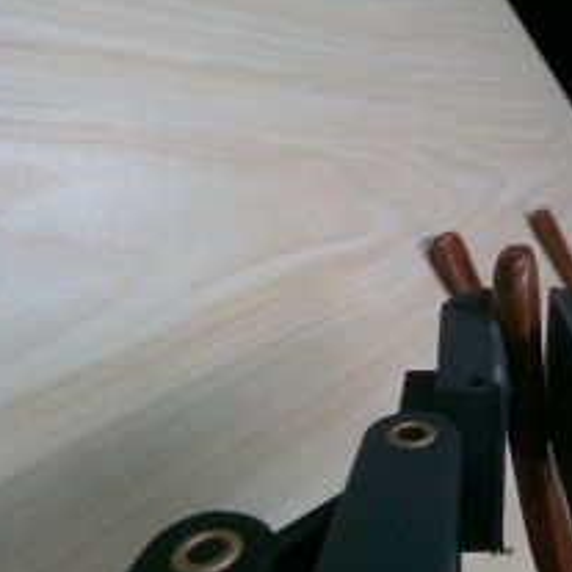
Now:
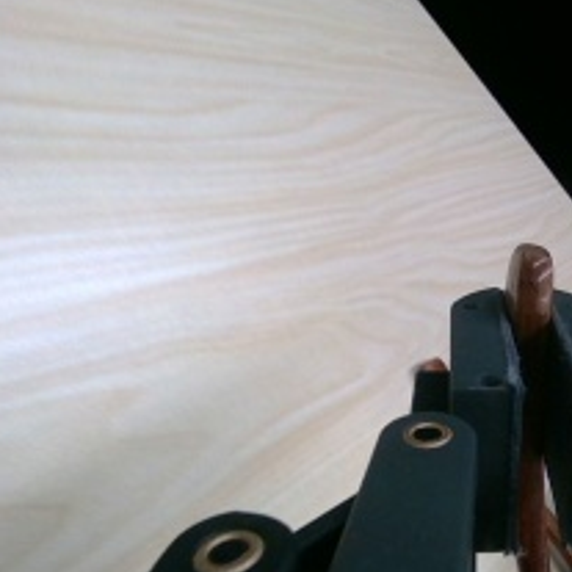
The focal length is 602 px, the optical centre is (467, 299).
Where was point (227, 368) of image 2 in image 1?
[197, 182]
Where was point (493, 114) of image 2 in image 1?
[502, 8]
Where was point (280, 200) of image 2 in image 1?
[271, 10]
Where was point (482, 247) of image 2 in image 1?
[492, 133]
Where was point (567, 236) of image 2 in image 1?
out of view
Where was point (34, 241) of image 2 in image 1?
out of view
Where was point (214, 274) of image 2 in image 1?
[183, 66]
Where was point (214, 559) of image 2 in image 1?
on the gripper
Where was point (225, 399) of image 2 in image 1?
[191, 218]
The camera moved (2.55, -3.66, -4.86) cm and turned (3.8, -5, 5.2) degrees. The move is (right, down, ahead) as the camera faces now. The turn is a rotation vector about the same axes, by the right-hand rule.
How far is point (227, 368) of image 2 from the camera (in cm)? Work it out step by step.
Same point in image 1: (197, 182)
Lens distortion: small
With the camera's turn undone = (197, 182) rotated by (-3.8, 5, -5.2) degrees = (253, 248)
Disparity in y = 248 - 368 = -120 px
Pixels from centre = 248 - 299 = -51 px
Depth = (focal length · move down - pixels from centre · move ahead) / disparity = (602 · (-3.66) - (-51) · (-4.86)) / (-120) = (-2203.32 - 247.86) / (-120) = -2451.18 / (-120) = 20.4 cm
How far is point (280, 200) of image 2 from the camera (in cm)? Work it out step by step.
Same point in image 1: (271, 10)
Lens distortion: small
With the camera's turn undone = (271, 10) rotated by (-3.8, 5, -5.2) degrees = (310, 80)
Disparity in y = 80 - 200 = -120 px
Pixels from centre = 80 - 299 = -219 px
Depth = (focal length · move down - pixels from centre · move ahead) / disparity = (602 · (-3.66) - (-219) · (-4.86)) / (-120) = (-2203.32 - 1064.34) / (-120) = -3267.66 / (-120) = 27.2 cm
